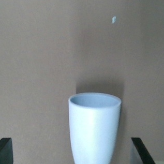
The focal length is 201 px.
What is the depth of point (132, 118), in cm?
33.8
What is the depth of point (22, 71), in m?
0.33
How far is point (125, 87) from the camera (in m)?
0.34
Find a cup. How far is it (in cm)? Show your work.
Pixel: (94, 132)
Edges: (69, 133), (117, 133)
Apparent size = 117 − 69 = 48 px
Real size ≈ 6.5 cm
Depth = focal length × real size ÷ apparent size = 201 × 6.5 ÷ 48 = 27.2 cm
